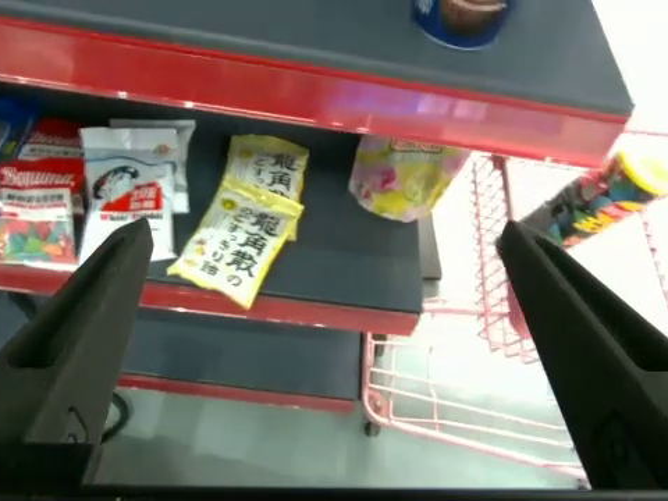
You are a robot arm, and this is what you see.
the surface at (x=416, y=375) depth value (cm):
116.7
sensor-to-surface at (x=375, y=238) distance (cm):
74.8
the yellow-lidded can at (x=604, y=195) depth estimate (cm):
52.2
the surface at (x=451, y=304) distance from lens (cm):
126.7
